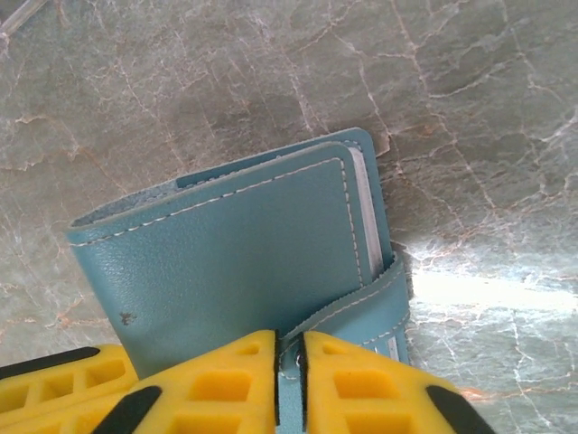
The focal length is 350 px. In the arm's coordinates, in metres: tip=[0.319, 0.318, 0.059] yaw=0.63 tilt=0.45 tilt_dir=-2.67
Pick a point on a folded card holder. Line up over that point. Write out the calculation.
Folded card holder: pixel (235, 262)
Going straight down, the gripper lands at: (304, 330)
Offset right in the image ≈ -0.016 m
Offset up in the image ≈ 0.023 m
Image right, in the arm's axes = (cos(yaw), sin(yaw)) = (cos(0.63), sin(0.63)) = (0.808, 0.589)
Image up, in the arm's axes = (-sin(yaw), cos(yaw)) = (-0.589, 0.808)
Move = offset right × image right + offset up × image up = -0.016 × (0.808, 0.589) + 0.023 × (-0.589, 0.808) = (-0.026, 0.009) m
New position = tip + move = (0.319, 0.318) + (-0.026, 0.009) = (0.293, 0.327) m
Distance to move = √((-0.026)² + 0.009²) = 0.028 m
Lined up to begin with (within 0.02 m)? 0.028 ≥ 0.02, so no
